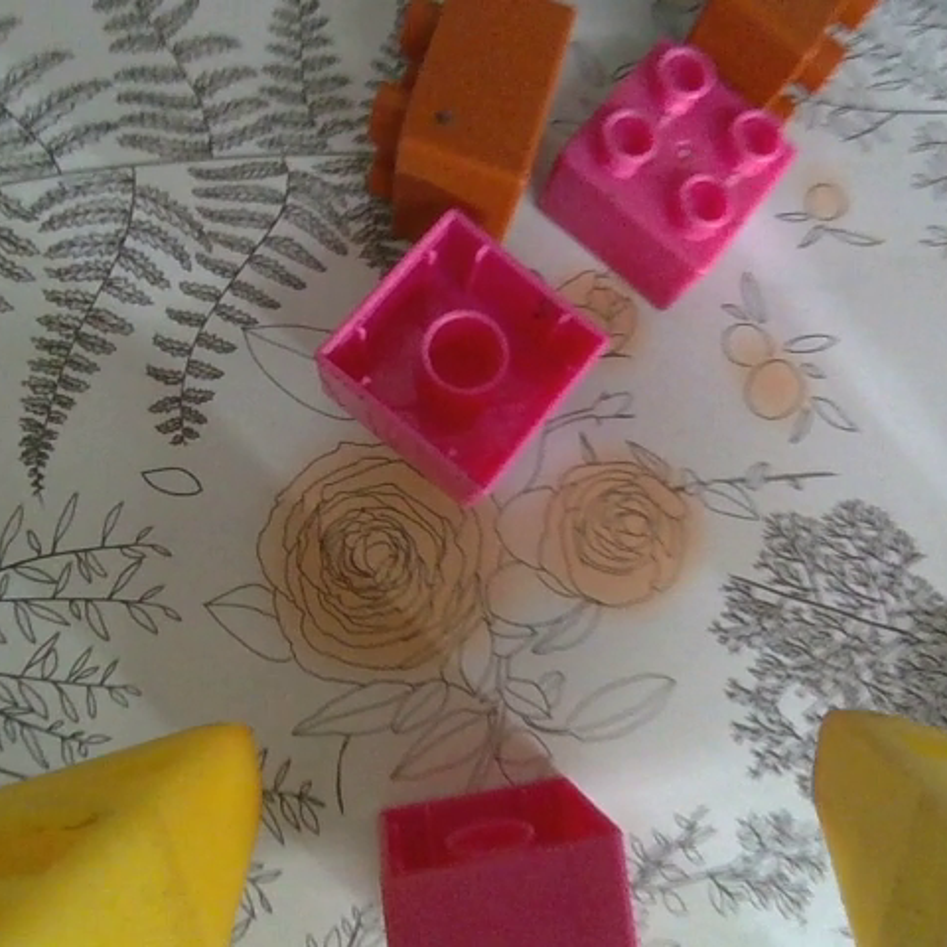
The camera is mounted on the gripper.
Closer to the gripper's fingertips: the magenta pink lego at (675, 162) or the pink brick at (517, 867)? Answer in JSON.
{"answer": "pink brick"}
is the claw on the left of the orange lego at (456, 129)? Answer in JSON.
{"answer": false}
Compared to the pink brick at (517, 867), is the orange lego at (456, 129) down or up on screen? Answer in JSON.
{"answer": "up"}
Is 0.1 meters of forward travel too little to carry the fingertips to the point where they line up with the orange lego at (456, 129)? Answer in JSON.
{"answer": false}
